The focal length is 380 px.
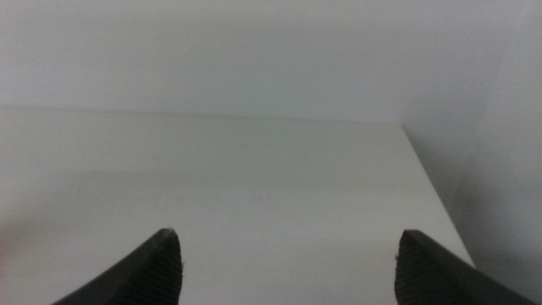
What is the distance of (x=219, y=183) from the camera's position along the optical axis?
0.51 metres

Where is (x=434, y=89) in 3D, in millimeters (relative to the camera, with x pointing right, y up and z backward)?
(280, 108, -635)

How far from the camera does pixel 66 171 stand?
20.24 inches

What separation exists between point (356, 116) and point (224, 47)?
0.828 ft

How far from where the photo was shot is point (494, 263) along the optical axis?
0.61m

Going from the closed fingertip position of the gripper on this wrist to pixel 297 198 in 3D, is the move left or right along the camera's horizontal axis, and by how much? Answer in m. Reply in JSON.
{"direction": "right", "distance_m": 0.034}

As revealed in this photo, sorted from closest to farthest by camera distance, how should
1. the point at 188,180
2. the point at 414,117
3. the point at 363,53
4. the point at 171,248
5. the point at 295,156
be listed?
the point at 171,248
the point at 188,180
the point at 295,156
the point at 363,53
the point at 414,117

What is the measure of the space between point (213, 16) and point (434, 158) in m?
0.46

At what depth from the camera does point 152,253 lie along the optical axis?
96 mm

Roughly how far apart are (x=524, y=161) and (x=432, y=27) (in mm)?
237

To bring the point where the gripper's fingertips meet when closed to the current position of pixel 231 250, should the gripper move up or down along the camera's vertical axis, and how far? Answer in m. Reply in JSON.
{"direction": "down", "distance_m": 0.070}

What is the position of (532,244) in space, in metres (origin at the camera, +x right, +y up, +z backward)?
(0.368, -0.124, -0.527)

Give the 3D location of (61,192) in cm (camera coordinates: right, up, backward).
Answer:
(-25.3, -4.7, -47.7)

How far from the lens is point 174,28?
1.963 ft

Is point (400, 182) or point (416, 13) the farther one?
point (416, 13)

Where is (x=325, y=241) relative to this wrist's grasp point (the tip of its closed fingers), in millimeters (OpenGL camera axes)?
(59, -65, -305)

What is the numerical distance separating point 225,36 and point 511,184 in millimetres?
491

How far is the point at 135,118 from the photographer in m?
0.65

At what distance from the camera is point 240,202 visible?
1.553ft

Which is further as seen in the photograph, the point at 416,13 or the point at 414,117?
the point at 414,117

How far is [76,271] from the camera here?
0.38m

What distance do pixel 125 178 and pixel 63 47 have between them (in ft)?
0.90

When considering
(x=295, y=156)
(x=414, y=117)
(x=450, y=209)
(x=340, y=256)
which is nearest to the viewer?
(x=340, y=256)

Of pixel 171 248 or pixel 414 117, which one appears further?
pixel 414 117

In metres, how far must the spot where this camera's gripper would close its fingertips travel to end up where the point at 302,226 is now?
0.33

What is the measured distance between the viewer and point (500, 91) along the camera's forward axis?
2.017 ft

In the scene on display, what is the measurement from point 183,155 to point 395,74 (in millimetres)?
362
